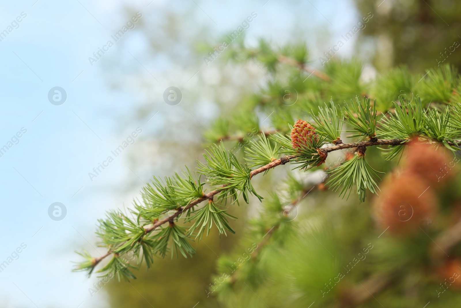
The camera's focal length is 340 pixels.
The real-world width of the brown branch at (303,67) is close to 4 mm.
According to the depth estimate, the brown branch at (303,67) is 249 mm from the camera.
